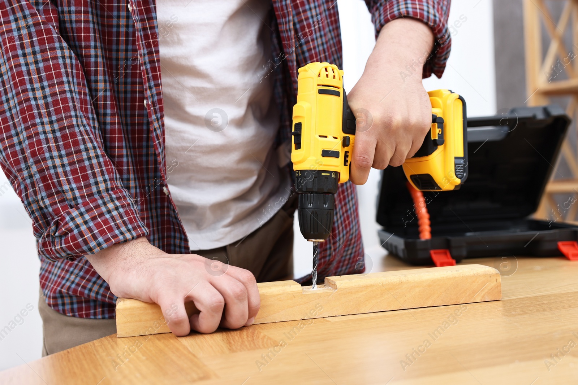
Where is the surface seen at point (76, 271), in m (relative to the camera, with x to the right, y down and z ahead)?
(-0.35, 0.13, 0.69)

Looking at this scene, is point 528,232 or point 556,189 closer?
point 528,232

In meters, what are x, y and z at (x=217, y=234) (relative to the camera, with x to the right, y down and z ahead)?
(-0.14, 0.08, 0.80)

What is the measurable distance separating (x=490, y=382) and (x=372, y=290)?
0.80 ft

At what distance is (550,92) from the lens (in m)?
2.00

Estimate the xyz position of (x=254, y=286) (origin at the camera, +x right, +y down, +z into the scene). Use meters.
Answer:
(-0.04, 0.12, 0.53)

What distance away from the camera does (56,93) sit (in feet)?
1.82

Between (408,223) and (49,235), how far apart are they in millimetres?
912

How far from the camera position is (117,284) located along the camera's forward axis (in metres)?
0.54

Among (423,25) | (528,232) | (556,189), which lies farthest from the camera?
(556,189)

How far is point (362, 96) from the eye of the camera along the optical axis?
0.64 meters

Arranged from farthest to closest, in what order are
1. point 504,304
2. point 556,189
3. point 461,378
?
point 556,189 > point 504,304 > point 461,378

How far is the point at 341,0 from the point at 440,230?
1.09m

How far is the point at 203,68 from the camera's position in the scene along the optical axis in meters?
0.73

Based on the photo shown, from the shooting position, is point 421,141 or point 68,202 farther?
point 421,141

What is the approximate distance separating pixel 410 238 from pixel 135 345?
790mm

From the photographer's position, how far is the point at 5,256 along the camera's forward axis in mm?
1225

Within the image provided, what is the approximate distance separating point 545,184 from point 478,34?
4.14ft

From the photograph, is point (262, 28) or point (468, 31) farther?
point (468, 31)

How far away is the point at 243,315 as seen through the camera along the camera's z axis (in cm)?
52

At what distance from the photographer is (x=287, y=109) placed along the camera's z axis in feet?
2.85

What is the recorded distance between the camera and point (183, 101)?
73 cm

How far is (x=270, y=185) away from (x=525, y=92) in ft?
6.77
